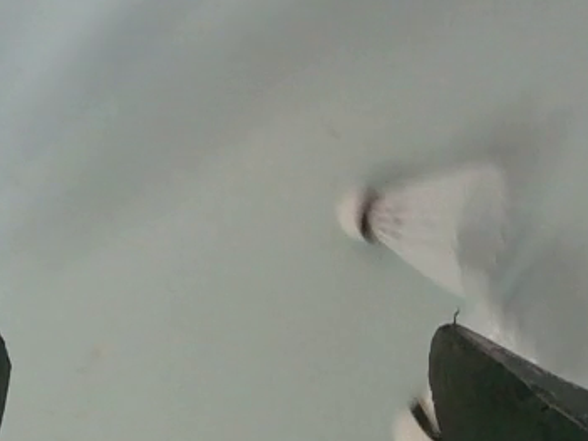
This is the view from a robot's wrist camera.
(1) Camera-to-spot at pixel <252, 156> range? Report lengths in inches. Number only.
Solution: 17.0
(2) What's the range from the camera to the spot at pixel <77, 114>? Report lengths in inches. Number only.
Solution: 18.6
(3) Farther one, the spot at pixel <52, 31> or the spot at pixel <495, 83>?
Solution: spot at pixel <52, 31>
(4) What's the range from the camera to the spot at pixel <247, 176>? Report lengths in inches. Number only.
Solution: 16.9
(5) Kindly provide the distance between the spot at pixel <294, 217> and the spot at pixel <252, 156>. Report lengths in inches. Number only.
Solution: 1.9
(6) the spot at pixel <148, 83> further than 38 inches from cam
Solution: no
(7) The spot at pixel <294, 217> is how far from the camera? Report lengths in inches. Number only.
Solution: 16.2
